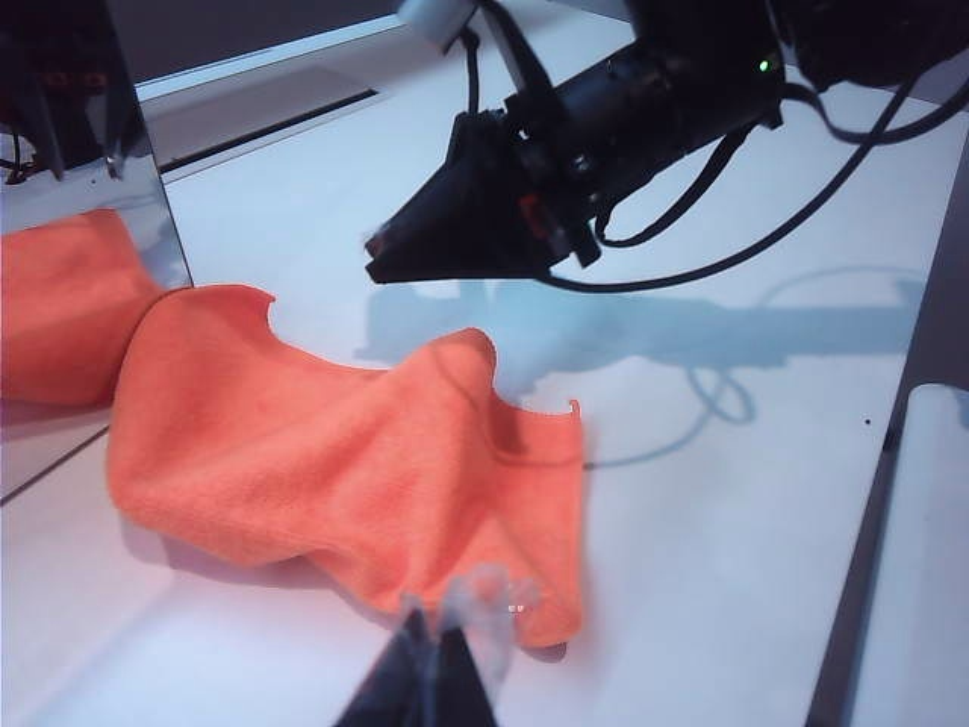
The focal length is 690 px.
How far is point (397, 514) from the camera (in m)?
0.295
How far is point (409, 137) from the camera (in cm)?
67.7
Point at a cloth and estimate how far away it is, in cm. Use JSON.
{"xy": [258, 450], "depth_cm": 30.7}
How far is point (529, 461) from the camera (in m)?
0.364
